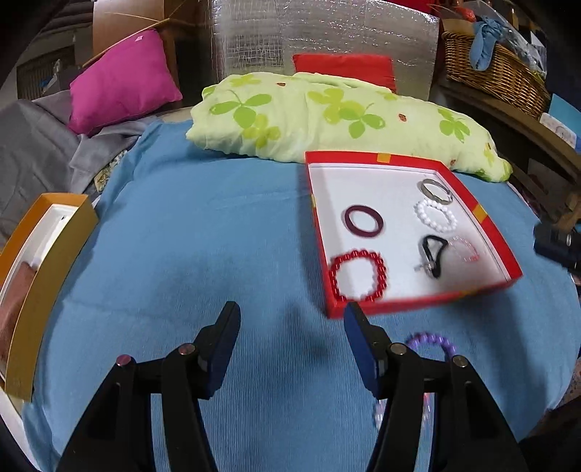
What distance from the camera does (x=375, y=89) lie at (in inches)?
21.19

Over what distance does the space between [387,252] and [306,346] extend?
0.131 meters

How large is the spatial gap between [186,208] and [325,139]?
0.848 ft

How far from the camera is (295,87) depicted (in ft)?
1.177

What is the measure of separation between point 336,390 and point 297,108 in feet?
1.353

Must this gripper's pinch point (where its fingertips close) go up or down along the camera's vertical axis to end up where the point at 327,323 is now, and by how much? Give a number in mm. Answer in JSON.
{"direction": "down", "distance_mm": 28}

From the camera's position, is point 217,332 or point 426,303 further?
point 426,303

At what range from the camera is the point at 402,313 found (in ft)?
0.592

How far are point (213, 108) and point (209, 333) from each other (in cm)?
39.6

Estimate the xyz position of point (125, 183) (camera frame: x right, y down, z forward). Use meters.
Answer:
(-0.347, -0.139, 0.360)

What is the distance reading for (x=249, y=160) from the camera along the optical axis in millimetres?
383

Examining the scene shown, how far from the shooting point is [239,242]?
9.57 inches

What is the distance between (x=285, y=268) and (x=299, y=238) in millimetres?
43

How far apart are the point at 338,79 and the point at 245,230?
2.178ft

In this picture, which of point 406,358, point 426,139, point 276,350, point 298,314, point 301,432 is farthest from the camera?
point 426,139

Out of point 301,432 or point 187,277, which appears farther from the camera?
point 187,277

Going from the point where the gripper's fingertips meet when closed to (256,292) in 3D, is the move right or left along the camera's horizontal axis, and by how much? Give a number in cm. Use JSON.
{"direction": "left", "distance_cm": 3.0}

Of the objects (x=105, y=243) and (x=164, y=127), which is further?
(x=164, y=127)

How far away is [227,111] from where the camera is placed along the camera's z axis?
32.8 centimetres

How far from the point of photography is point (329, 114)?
352 mm

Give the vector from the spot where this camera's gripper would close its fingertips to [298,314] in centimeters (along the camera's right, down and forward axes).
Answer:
(0.7, 2.1, 5.5)

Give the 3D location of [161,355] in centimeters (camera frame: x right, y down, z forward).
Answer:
(-11.2, 9.3, 15.5)

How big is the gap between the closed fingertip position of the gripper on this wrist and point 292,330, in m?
0.056

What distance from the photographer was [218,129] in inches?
12.91

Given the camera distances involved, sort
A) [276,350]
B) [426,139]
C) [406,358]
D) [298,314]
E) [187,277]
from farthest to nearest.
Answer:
[426,139] → [187,277] → [298,314] → [276,350] → [406,358]

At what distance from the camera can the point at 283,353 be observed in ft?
0.533

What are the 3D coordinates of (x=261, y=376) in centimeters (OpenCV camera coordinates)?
(-2.2, 9.8, 15.0)
